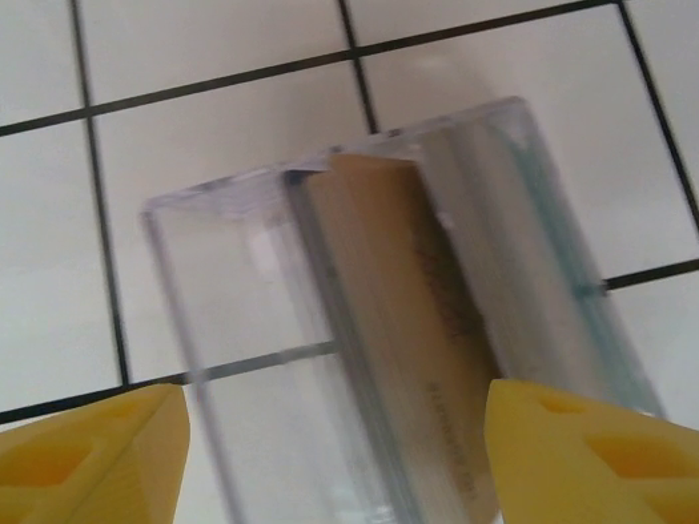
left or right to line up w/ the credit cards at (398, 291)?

right

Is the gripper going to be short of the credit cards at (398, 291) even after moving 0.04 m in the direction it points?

No

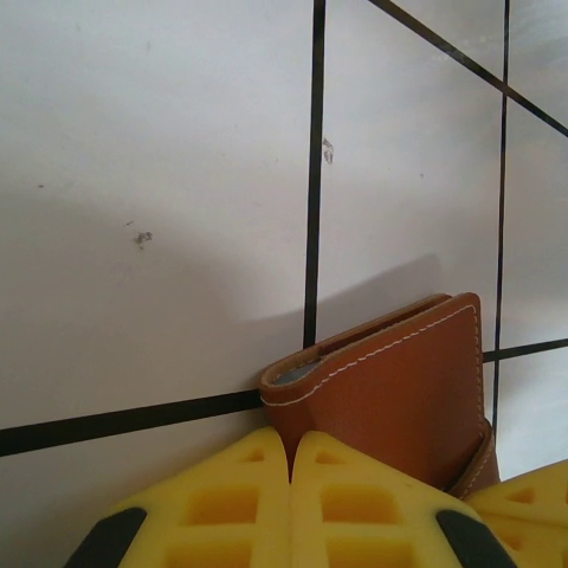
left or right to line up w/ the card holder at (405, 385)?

right

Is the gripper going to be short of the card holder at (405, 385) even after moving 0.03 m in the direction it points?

No

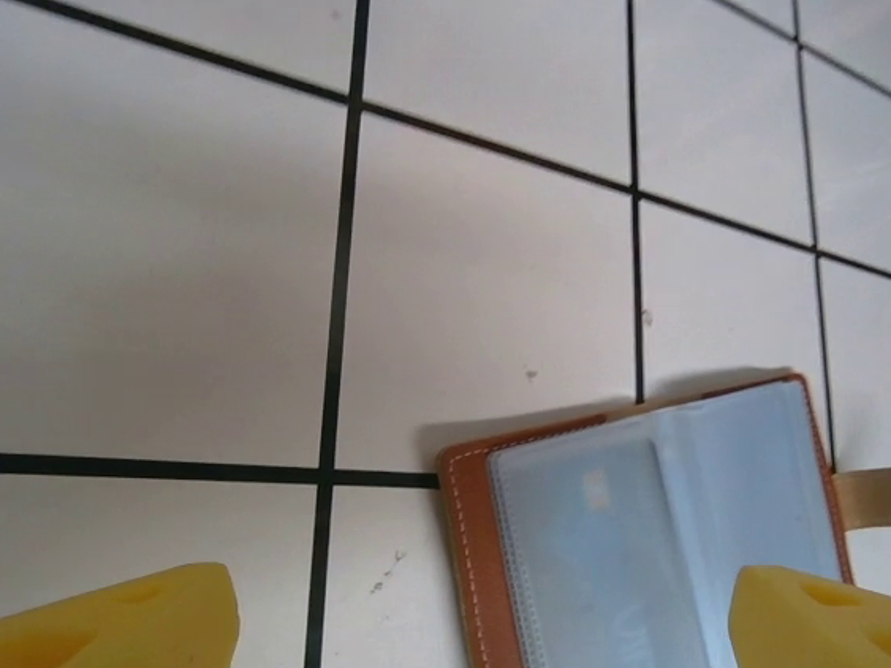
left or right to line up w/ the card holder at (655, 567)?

right

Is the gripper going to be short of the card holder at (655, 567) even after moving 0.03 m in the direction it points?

Yes

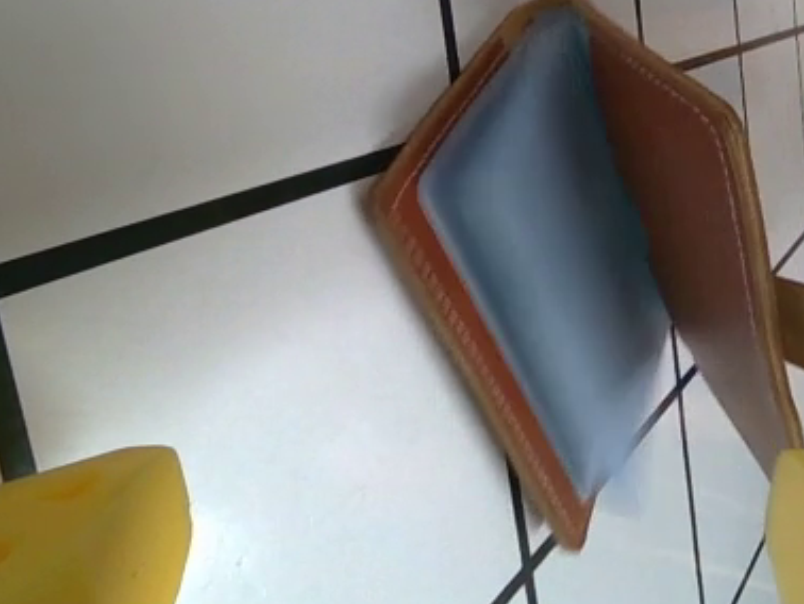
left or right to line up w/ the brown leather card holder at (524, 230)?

right

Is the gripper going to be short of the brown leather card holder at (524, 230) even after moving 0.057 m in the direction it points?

Yes

